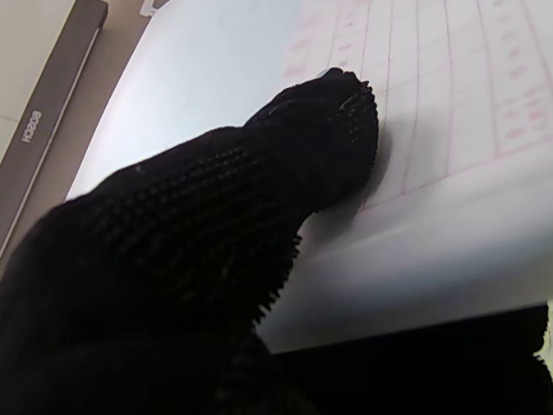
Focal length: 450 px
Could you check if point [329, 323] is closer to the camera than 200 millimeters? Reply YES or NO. YES
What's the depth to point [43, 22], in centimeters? 62.2 centimeters
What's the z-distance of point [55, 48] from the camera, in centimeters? 62.3 centimeters
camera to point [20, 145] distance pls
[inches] 22.9 inches
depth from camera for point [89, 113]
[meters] 0.629 meters
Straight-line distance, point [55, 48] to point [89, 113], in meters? 0.108 meters
